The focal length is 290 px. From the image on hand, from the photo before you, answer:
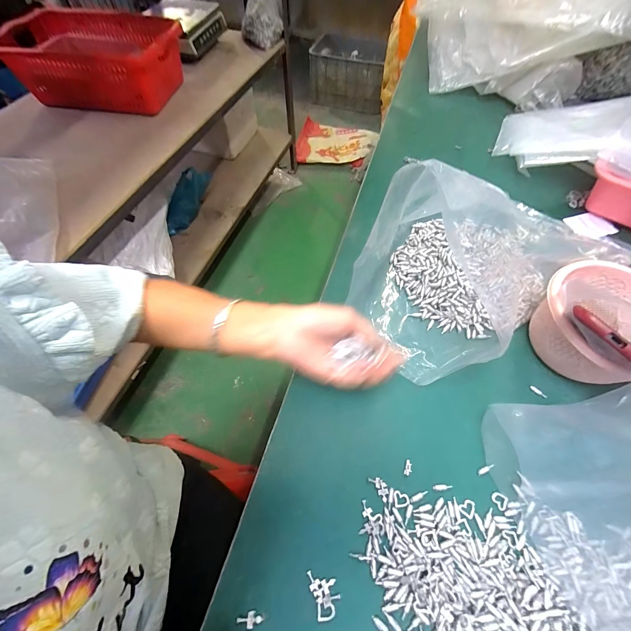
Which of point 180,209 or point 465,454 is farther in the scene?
point 180,209

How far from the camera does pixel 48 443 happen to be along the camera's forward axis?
0.201 meters

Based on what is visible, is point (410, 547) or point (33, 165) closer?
point (410, 547)

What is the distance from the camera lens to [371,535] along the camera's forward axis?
0.280m

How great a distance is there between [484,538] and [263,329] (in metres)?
0.297

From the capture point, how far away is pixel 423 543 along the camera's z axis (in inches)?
10.91

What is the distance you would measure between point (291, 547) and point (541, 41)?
1.009 meters

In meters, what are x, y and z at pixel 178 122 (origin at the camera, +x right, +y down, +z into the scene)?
(-0.421, -0.594, 0.896)

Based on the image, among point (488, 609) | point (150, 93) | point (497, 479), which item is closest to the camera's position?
point (488, 609)

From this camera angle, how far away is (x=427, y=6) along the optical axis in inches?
27.85

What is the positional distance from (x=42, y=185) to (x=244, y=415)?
2.761ft

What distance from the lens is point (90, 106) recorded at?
890 mm

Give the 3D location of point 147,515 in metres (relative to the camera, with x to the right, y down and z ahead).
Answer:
(-0.173, 0.207, 0.301)

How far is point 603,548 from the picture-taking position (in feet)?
0.926

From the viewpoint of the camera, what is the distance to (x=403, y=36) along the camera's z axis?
1.203 metres

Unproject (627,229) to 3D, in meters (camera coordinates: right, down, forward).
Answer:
(0.538, -0.149, 0.503)

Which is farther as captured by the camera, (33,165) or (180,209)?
(180,209)

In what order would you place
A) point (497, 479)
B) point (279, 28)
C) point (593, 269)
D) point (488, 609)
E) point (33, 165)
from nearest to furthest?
point (488, 609), point (497, 479), point (593, 269), point (33, 165), point (279, 28)

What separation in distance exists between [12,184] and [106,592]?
891 millimetres

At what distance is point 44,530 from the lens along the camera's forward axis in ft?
0.552

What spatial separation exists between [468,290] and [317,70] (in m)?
2.111

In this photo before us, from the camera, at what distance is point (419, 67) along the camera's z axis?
2.479 ft

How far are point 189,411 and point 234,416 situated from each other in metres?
0.157
